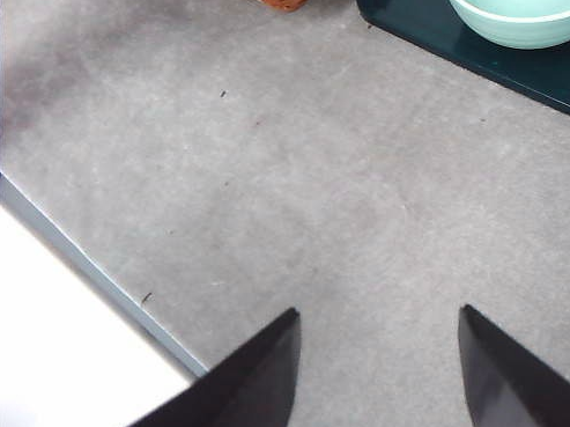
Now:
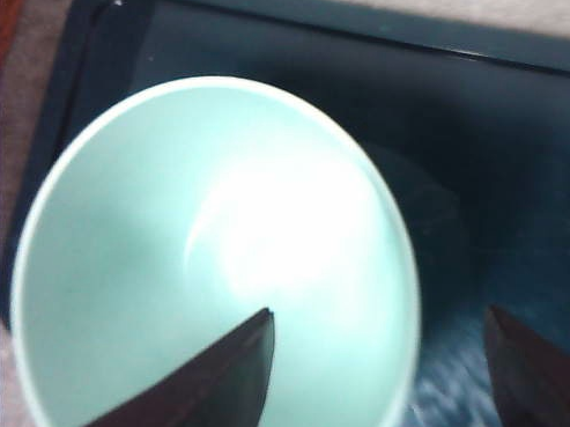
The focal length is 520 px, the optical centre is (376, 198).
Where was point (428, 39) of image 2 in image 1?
out of view
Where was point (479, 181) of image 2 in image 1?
out of view
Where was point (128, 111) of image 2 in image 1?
out of view
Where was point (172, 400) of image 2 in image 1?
on the gripper
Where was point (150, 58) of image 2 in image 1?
out of view
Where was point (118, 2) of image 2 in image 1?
out of view
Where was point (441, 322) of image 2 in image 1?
out of view
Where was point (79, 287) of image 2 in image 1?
out of view
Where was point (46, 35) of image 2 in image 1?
out of view
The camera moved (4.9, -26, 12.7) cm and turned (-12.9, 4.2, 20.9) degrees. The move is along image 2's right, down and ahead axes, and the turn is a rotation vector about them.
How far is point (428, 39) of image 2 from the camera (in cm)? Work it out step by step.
Match in image 1: out of view, so can't triangulate
Depth by eye ≈ 18.3 cm
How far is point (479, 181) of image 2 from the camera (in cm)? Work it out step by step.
Match in image 1: out of view, so can't triangulate
Depth by eye ≈ 17.7 cm
